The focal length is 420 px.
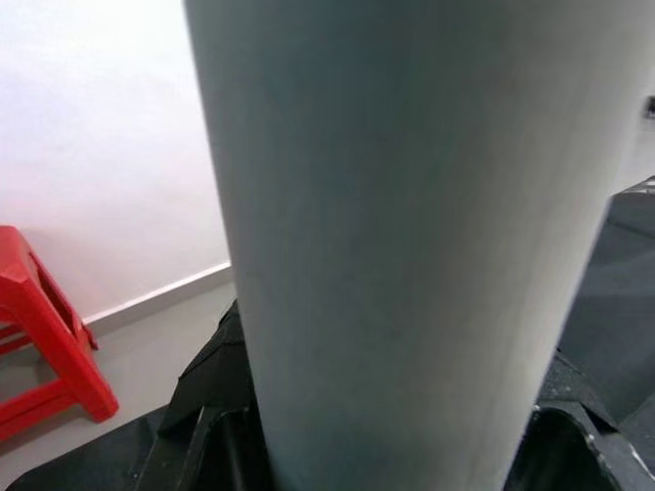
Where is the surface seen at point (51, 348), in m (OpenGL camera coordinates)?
(-0.633, -0.239, -0.931)

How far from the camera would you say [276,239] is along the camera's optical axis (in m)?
0.049

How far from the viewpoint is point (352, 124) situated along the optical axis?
0.135ft

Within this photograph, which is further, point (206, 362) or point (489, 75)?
point (206, 362)

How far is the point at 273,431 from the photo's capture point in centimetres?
6.1

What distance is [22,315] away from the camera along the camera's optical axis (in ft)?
2.838

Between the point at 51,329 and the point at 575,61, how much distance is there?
3.627 feet

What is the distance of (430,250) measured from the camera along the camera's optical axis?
4.6 centimetres

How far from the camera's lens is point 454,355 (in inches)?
2.07

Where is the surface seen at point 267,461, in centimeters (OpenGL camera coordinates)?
(-1.0, -3.5, -6.5)

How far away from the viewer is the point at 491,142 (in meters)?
0.041

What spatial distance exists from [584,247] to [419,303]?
22 mm

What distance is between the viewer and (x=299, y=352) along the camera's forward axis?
0.056 metres

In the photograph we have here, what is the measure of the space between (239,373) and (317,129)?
0.044 metres

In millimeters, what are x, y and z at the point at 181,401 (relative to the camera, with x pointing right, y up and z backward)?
(-23, -25, -65)

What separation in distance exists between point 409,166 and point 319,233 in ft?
0.041

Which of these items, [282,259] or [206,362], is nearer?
[282,259]

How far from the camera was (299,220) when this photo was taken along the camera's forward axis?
0.047 meters
